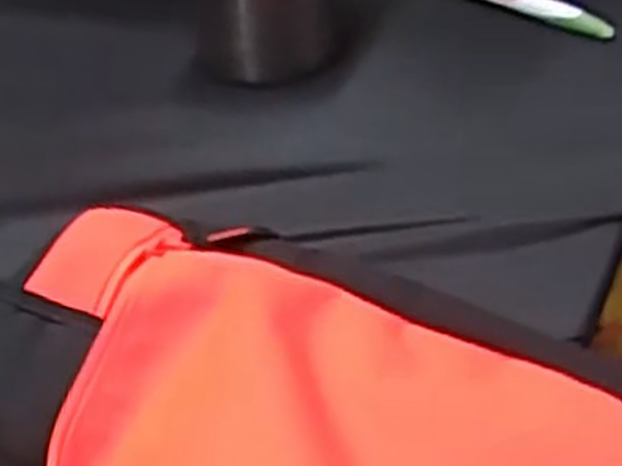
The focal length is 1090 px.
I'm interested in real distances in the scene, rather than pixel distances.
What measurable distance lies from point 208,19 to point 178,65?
5.2 centimetres

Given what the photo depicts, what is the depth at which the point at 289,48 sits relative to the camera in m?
0.677

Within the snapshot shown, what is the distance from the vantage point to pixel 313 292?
0.490 m

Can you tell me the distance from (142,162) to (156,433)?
0.763 feet

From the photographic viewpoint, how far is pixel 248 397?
441mm

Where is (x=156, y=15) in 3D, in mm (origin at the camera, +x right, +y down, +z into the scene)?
(-107, -149, 758)

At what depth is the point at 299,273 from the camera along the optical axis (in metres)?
0.502

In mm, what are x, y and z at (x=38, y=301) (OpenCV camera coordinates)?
(-121, 31, 476)

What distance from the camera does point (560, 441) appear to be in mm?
443

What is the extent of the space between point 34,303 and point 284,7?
27.4 cm

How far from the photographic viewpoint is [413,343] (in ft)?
1.570

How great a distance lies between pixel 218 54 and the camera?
0.686 meters

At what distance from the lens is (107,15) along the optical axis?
77.3cm

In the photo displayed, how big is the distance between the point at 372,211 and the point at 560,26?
21.1cm

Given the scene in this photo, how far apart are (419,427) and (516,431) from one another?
1.58 inches

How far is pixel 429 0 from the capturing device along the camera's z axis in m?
0.755

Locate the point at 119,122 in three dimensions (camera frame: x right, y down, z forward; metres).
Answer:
(-0.119, -0.068, 0.675)
